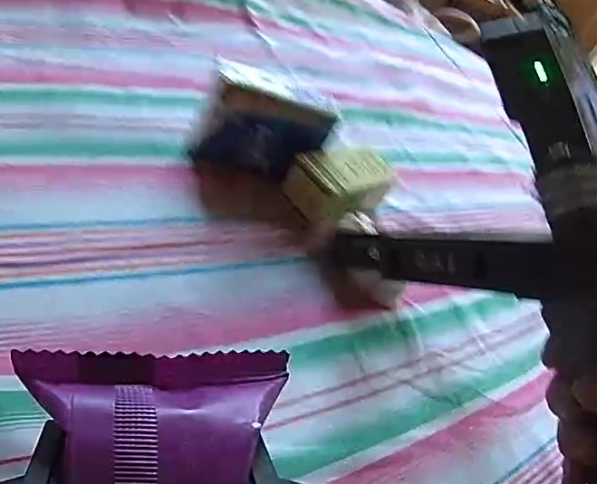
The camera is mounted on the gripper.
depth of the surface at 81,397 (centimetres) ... 9.1
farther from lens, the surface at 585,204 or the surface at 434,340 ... surface at 434,340
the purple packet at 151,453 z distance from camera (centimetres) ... 9.0
